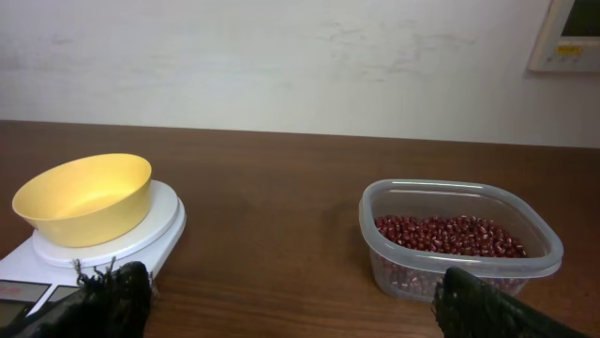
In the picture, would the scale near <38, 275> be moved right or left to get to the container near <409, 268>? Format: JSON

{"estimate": "right"}

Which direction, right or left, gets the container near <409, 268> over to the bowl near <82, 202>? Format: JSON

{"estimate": "left"}

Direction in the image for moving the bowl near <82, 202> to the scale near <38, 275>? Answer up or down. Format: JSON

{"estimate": "down"}

